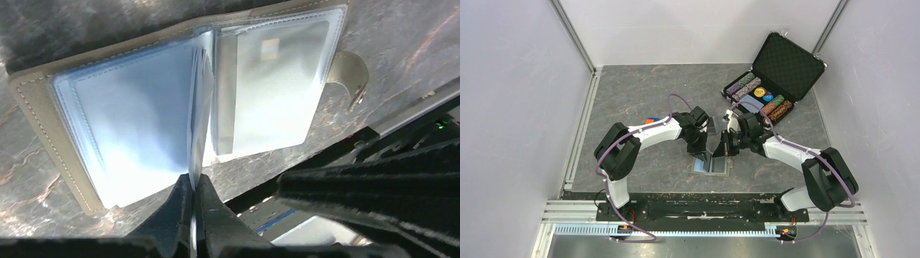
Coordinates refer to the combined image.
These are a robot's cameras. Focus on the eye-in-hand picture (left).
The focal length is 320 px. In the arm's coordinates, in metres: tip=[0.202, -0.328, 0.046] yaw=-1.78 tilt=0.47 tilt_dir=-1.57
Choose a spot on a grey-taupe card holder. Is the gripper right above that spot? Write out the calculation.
Grey-taupe card holder: at (41, 121)
Going straight down, the gripper lands at: (167, 138)
Error right in the picture ≈ -0.054 m
Error up in the picture ≈ 0.029 m
Picture right, in the arm's axes = (cos(yaw), sin(yaw)) = (cos(-1.78), sin(-1.78)) = (-0.208, -0.978)
Picture up, in the arm's axes = (-sin(yaw), cos(yaw)) = (0.978, -0.208)
Move = error right * picture right + error up * picture up = -0.054 * (-0.208, -0.978) + 0.029 * (0.978, -0.208) = (0.040, 0.047) m
Goal = tip + move = (0.202, -0.328) + (0.040, 0.047) = (0.242, -0.281) m
Length of the move = sqrt(0.040^2 + 0.047^2) = 0.062 m
Lined up (within 0.02 m)? 0.062 >= 0.02, so no
